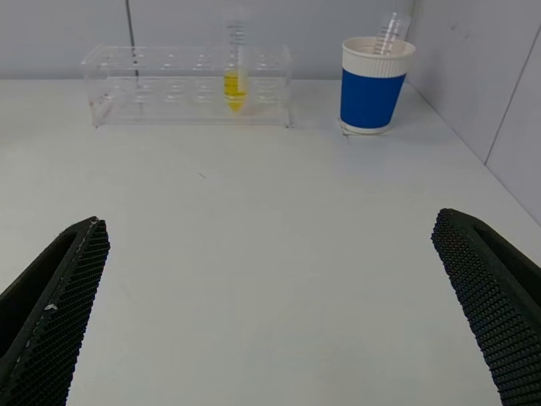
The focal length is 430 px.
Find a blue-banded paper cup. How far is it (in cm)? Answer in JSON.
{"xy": [374, 72], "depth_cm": 45.0}
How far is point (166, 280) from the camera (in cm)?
31.3
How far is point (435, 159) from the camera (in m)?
0.456
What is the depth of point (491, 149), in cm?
43.4
